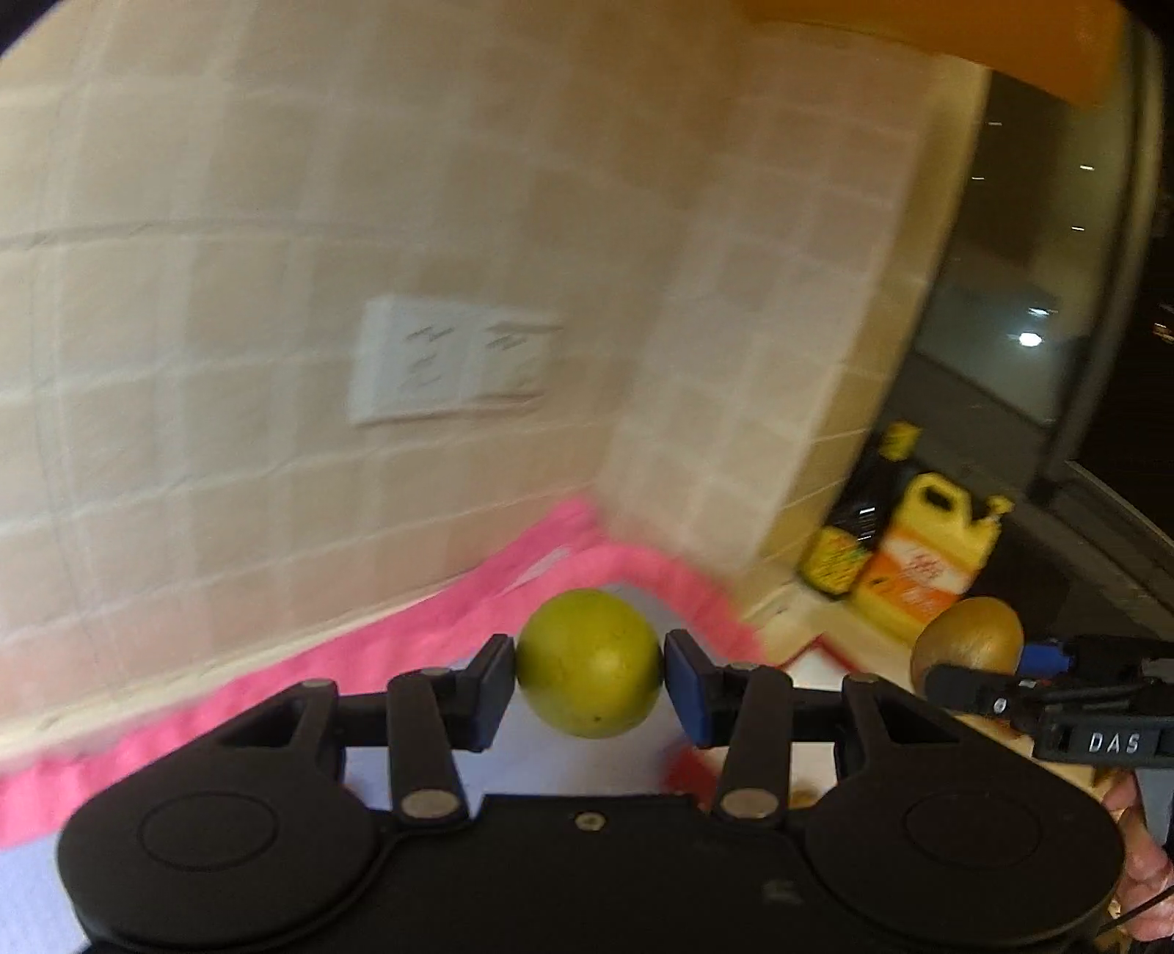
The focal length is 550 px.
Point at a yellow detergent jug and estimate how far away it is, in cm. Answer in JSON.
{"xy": [935, 548], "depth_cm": 62.4}
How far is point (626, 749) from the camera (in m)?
0.43
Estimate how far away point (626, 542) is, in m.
0.63
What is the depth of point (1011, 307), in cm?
54.2
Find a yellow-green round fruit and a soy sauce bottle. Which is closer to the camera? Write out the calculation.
Yellow-green round fruit: at (588, 654), depth ≈ 13.3 cm
Soy sauce bottle: at (850, 534), depth ≈ 68.9 cm
Comparison: 13.3 < 68.9
Closer: yellow-green round fruit
